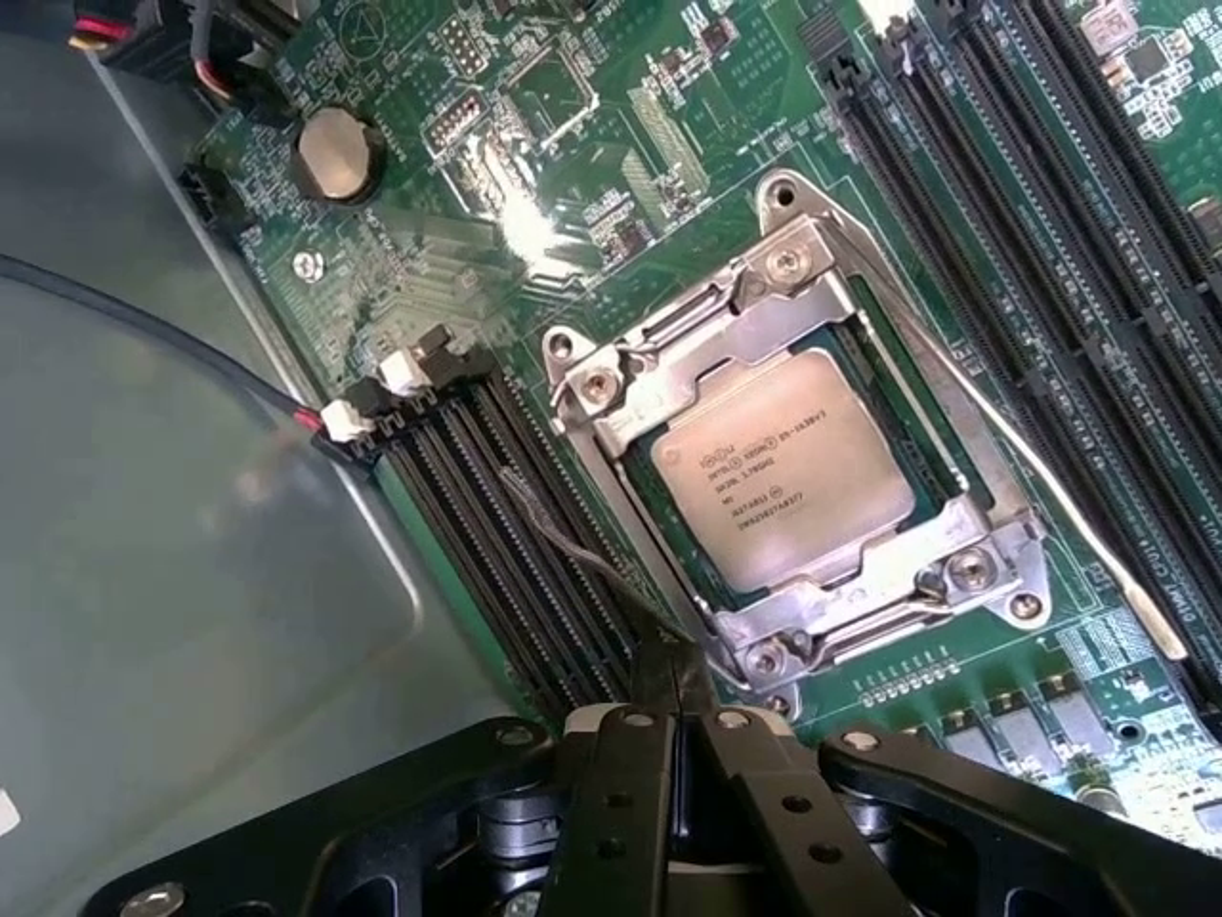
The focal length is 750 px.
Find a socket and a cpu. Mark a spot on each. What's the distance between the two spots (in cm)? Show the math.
Socket: pixel (802, 256), depth ≈ 14.1 cm
Cpu: pixel (791, 469), depth ≈ 15.0 cm
Offset in the image plane ≈ 4.0 cm
Depth offset = 15.0 - 14.1 = 0.9 cm
Total distance = √(offset in the image plane² + depth offset²) = √(4.0² + 0.9²) = 4.1 cm
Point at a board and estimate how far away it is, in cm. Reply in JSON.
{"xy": [476, 228], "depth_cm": 17.0}
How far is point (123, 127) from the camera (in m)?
0.182
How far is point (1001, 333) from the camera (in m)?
0.136
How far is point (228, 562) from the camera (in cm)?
15.0
